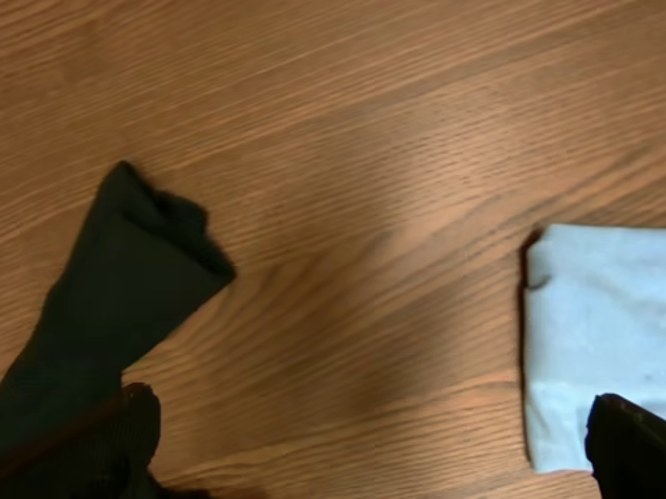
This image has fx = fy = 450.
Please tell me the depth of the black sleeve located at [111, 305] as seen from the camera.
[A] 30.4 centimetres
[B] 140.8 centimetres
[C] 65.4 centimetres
A
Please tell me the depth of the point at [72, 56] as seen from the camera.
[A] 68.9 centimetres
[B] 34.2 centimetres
B
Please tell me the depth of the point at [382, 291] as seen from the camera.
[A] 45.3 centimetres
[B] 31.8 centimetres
B
